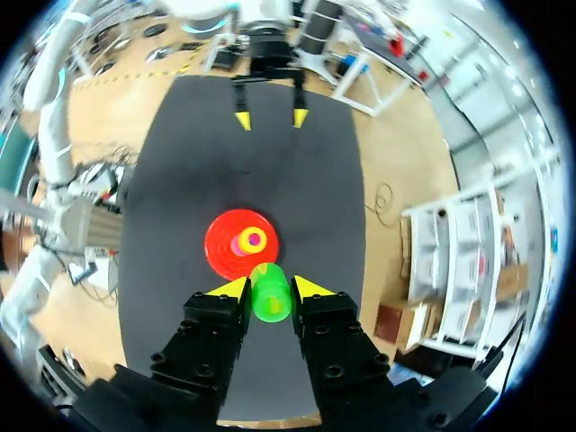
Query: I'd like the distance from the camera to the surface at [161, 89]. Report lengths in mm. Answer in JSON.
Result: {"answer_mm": 1248}
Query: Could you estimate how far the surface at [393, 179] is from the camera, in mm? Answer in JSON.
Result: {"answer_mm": 1491}
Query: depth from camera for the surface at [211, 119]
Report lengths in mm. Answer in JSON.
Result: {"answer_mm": 483}
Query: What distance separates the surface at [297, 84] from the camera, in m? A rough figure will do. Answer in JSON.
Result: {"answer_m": 0.28}
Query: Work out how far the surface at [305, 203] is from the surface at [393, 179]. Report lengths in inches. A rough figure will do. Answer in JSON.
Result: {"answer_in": 56}
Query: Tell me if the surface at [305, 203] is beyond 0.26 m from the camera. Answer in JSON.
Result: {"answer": true}
